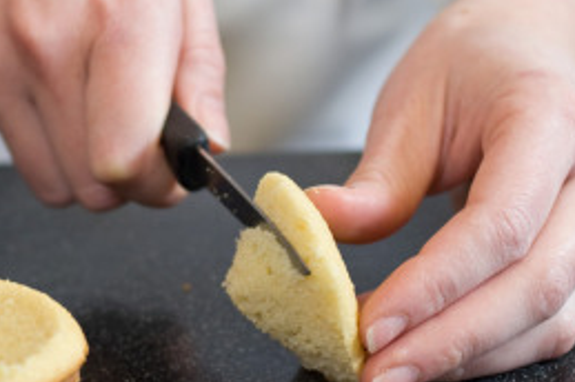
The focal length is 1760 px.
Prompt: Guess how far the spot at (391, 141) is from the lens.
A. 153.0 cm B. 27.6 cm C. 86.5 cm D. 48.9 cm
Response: D

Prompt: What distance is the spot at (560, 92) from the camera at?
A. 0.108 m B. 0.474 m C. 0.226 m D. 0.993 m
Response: B

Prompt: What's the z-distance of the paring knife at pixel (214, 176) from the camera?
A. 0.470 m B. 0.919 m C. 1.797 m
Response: A

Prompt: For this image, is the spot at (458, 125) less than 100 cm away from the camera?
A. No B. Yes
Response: B

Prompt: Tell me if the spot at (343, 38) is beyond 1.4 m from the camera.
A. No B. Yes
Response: A

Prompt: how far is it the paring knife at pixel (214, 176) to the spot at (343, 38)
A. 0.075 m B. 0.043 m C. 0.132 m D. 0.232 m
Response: D

